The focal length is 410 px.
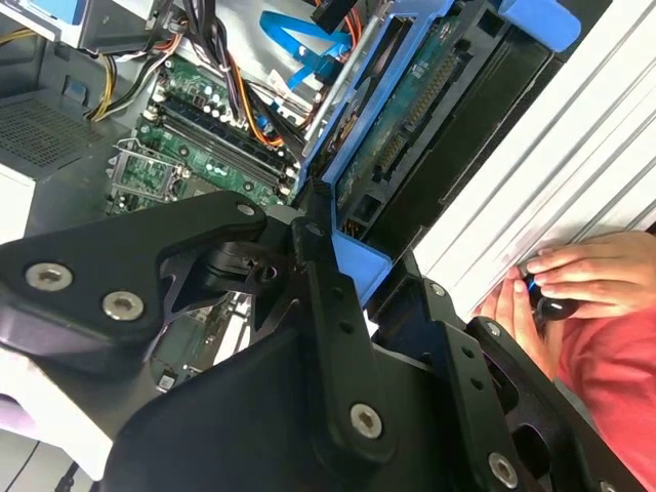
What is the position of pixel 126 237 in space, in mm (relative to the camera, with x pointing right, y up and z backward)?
(-41, 1, -82)

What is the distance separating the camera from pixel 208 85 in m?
0.386

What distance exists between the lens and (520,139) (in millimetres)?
419

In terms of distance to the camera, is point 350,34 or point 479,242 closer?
point 350,34

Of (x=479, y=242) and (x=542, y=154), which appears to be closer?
(x=542, y=154)

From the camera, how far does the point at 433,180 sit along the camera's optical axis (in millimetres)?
121

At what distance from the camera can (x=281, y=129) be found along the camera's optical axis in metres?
0.352

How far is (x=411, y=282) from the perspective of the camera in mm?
130

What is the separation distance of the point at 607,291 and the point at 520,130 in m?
0.187

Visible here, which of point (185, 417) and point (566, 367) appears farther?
point (566, 367)

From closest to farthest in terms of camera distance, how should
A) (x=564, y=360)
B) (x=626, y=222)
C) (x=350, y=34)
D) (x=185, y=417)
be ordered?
(x=185, y=417)
(x=350, y=34)
(x=626, y=222)
(x=564, y=360)

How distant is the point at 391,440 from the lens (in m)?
0.065

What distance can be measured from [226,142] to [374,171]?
1.026 feet

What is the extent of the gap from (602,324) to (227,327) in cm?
54.4

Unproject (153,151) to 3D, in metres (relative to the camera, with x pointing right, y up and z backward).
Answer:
(-0.181, 0.096, -0.422)

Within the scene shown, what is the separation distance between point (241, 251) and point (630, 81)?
448 mm

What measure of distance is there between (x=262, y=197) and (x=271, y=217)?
330mm

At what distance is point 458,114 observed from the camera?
0.367ft

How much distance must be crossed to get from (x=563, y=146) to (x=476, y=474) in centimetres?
43.9

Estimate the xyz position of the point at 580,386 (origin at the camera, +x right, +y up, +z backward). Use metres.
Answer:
(0.405, -0.229, -0.639)

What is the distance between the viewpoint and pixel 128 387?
0.069 m

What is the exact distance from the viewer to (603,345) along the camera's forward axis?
0.600 meters

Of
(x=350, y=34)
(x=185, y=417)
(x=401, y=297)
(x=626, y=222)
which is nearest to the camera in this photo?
(x=185, y=417)
